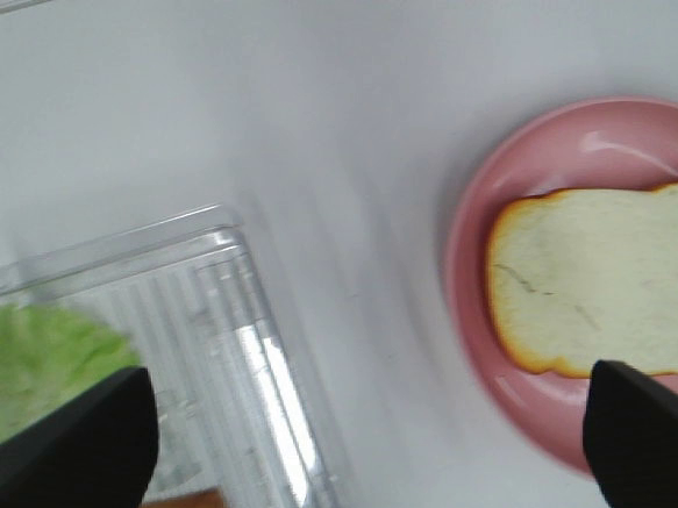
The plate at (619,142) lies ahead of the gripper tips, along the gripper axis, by 22.4 centimeters.
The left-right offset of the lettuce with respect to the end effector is 15.9 centimeters left.
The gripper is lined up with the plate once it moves 14.4 centimeters right and 1.5 centimeters up.
